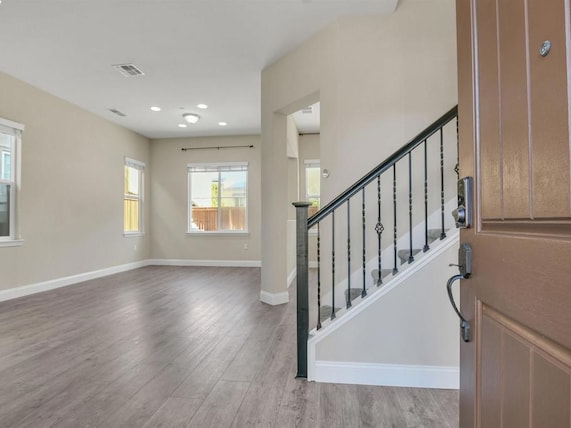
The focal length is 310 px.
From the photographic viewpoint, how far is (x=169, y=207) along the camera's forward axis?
25.1 ft

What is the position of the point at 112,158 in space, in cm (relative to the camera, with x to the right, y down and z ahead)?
(-348, -112, 646)

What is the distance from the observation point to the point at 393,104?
300 centimetres

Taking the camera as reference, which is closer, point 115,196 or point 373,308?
point 373,308

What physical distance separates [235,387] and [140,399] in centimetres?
57

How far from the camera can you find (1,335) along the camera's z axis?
9.97 ft

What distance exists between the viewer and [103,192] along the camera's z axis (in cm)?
623

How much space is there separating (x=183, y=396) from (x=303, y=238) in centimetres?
123

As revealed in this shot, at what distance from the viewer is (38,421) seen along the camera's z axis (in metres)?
1.75

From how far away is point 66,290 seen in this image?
4.97 metres

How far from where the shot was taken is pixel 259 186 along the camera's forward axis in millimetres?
7220

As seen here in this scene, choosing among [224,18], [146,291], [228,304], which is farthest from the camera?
[146,291]

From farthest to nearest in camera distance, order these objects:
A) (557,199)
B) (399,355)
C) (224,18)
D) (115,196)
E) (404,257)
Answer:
1. (115,196)
2. (224,18)
3. (404,257)
4. (399,355)
5. (557,199)

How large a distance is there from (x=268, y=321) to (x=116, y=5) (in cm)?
340

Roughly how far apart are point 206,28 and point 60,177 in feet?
12.1

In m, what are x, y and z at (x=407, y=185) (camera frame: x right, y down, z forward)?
(1.16, -0.27, 2.95)

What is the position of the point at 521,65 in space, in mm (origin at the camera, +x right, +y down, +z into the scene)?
(480, -302, 623)

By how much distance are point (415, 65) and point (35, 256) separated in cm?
567

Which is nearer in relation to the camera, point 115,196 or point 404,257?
point 404,257

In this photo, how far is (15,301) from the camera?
4297 millimetres

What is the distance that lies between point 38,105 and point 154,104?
161 cm

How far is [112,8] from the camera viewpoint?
9.82 ft

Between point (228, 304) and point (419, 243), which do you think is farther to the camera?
point (228, 304)
